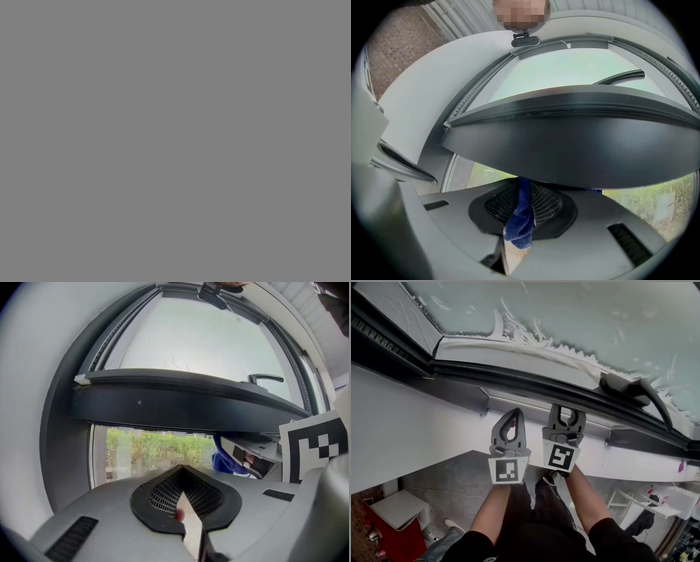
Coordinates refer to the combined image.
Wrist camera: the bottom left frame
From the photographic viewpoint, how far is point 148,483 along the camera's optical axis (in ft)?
0.220

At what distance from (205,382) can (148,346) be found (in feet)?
0.812

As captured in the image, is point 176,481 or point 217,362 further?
point 217,362

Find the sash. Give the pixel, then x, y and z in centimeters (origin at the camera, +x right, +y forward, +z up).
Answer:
(179, 402), at (0.7, 13.9, 3.1)

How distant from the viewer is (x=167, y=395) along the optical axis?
14.0 cm

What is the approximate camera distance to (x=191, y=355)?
0.228 m

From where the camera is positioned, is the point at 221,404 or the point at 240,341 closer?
the point at 221,404

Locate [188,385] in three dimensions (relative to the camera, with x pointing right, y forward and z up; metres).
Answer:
(0.022, 0.135, 0.058)

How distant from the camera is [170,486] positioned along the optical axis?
8.0cm

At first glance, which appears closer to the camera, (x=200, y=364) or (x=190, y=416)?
(x=190, y=416)

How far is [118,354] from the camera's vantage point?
8.00 inches

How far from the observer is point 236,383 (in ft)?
0.432

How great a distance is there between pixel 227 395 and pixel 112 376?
0.660 ft

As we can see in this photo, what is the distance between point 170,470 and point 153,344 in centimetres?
34.2

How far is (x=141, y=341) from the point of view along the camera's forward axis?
23.7 cm

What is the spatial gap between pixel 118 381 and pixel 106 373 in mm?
27

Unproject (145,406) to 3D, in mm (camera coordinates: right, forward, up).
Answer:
(-47, 139, 25)

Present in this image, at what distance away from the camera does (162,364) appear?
0.740 ft
